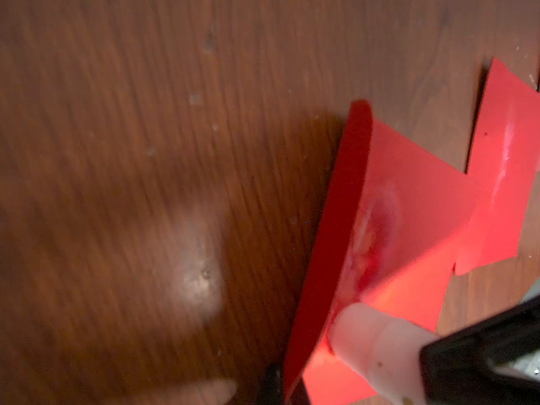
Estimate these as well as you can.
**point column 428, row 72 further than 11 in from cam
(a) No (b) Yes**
a

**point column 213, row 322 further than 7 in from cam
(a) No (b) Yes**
a

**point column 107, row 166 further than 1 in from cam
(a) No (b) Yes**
b

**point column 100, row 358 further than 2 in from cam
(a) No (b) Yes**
b

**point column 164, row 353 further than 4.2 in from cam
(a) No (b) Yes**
a

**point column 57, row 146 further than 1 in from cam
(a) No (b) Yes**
b

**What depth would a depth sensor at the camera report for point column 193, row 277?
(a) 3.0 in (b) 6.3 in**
a

